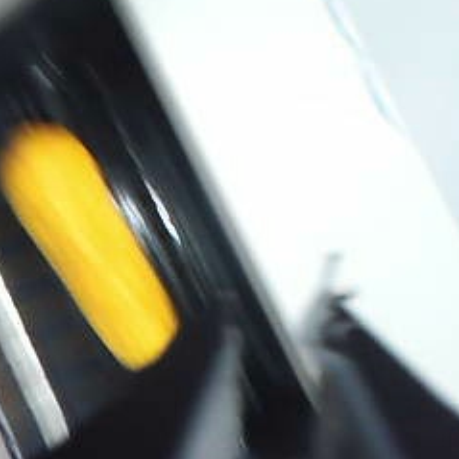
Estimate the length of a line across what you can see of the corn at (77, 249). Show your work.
True span ≈ 4.1 cm
Opposite edges: (50, 266), (126, 220)
Span in the image = √((126 - 50)² + (266 - 220)²) = 89 px
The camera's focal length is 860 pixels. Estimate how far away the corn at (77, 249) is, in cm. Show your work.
Distance from the camera = focal length · true span / span in the image = 860 · 4.1 / 89 = 39.6 cm
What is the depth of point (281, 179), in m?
0.39
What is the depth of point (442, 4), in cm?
79.4
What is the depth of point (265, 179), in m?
0.38
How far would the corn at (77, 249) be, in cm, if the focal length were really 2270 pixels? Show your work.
Distance from the camera = focal length · true span / span in the image = 2270 · 4.1 / 89 = 104.6 cm
